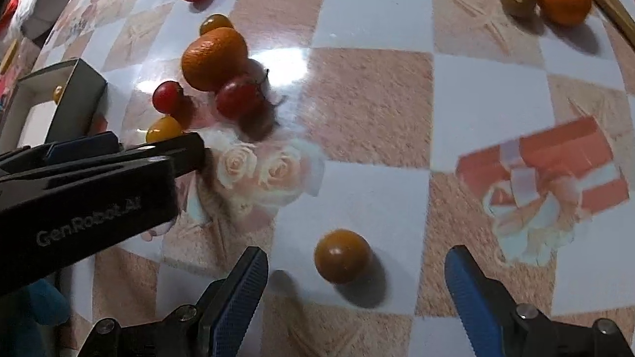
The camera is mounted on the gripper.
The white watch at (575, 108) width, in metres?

no white watch in view

